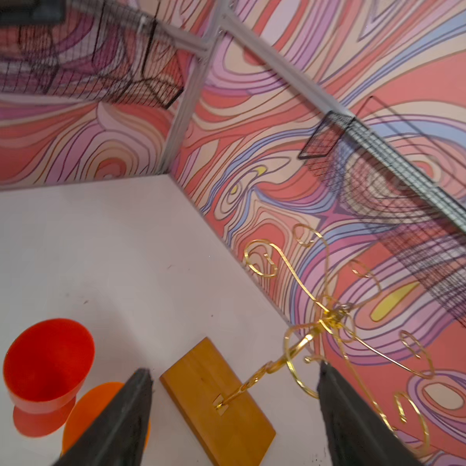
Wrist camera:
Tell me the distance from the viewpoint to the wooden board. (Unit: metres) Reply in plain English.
I'd estimate 0.472 m.
